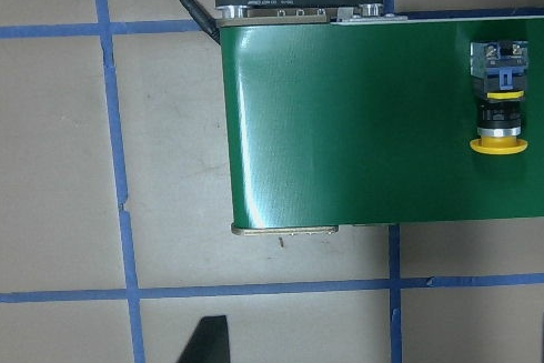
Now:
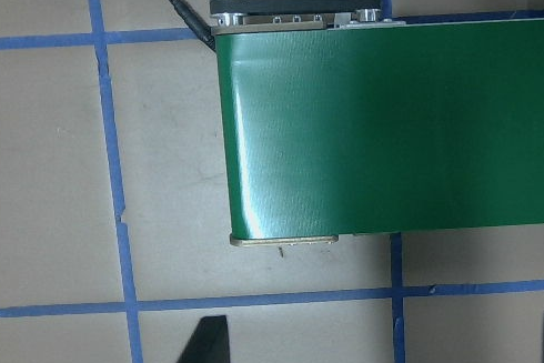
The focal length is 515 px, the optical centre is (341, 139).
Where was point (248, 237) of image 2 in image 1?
[250, 226]
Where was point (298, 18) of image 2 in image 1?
[301, 11]
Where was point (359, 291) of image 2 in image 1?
[357, 282]
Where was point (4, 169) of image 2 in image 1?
[9, 156]
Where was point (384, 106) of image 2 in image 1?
[385, 99]
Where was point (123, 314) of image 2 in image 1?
[125, 301]
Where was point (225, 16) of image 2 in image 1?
[230, 8]
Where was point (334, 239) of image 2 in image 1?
[334, 229]
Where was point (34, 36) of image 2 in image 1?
[41, 25]
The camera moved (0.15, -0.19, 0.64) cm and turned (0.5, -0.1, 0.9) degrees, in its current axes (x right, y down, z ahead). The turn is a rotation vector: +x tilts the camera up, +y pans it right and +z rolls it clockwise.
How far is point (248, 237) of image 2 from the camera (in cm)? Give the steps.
In image 1: (250, 226)
Lens distortion: small
Corrected for the turn = (250, 226) rotated by (-0.5, 0.1, -0.9) degrees = (252, 232)
Parallax in y = 232 - 237 = -5 px, too small to triangulate
Estimated depth ~ 37.5 cm
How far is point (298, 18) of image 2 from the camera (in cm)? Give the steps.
In image 1: (301, 11)
Lens distortion: small
Corrected for the turn = (301, 11) rotated by (-0.5, 0.1, -0.9) degrees = (300, 16)
Parallax in x = 300 - 298 = 2 px, too small to triangulate
Estimated depth ~ 36.3 cm
